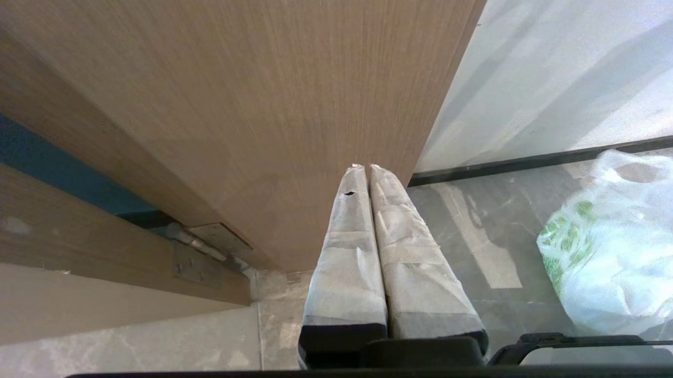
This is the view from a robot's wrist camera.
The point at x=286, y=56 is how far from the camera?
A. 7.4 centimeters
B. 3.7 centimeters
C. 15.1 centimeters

C. 15.1 centimeters

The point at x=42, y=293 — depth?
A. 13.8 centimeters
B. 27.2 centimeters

B. 27.2 centimeters

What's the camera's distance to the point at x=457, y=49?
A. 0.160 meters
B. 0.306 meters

A. 0.160 meters

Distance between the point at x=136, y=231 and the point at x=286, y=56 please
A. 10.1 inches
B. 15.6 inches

A. 10.1 inches

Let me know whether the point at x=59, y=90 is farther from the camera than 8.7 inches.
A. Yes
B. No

B. No

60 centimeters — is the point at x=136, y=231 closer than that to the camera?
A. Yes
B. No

A. Yes

